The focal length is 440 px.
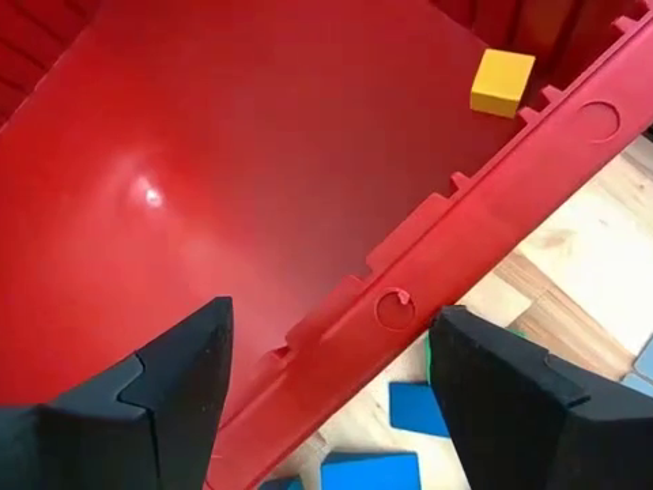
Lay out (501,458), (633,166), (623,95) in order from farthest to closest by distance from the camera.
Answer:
(633,166) > (623,95) > (501,458)

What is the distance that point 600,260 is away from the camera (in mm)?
292

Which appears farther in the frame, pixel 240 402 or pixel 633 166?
pixel 633 166

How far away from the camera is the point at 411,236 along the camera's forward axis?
10.9 centimetres

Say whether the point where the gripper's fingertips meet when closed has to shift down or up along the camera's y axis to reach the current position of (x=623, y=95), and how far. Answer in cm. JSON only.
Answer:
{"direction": "up", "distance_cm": 5.0}

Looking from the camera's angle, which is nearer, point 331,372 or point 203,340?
point 203,340

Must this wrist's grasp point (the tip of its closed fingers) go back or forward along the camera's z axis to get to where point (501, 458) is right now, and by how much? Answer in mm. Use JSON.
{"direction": "back", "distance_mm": 34}

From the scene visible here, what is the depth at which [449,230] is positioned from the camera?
107mm

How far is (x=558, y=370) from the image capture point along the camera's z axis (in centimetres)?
7.1

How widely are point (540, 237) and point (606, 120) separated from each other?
21.8 cm

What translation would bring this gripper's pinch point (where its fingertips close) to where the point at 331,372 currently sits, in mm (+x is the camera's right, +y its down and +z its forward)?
(-2, 14, 2)

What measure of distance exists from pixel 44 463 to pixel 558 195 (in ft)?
0.344

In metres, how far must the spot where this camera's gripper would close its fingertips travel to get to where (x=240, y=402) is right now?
0.036

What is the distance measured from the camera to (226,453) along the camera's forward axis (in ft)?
0.381

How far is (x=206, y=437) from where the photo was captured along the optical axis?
0.082 m

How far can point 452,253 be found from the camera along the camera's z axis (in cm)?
10.7

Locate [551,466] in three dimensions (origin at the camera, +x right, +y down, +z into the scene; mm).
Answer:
(31, 31, 64)

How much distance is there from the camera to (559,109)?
0.102m

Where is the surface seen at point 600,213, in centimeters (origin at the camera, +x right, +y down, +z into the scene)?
(17.6, -2.1, 29.6)

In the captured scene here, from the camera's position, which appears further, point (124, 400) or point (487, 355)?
point (487, 355)

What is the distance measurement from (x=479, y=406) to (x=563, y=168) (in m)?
0.056

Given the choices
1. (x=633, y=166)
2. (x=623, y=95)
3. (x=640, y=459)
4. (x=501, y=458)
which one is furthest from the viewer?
(x=633, y=166)

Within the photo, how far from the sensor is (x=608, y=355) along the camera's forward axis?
0.282 meters

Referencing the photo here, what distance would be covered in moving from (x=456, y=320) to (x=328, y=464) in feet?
0.787

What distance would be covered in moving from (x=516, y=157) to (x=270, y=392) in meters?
0.083

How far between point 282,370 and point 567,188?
0.263 ft

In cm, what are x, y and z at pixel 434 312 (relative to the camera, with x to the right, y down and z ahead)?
(2.5, 1.6, 10.7)
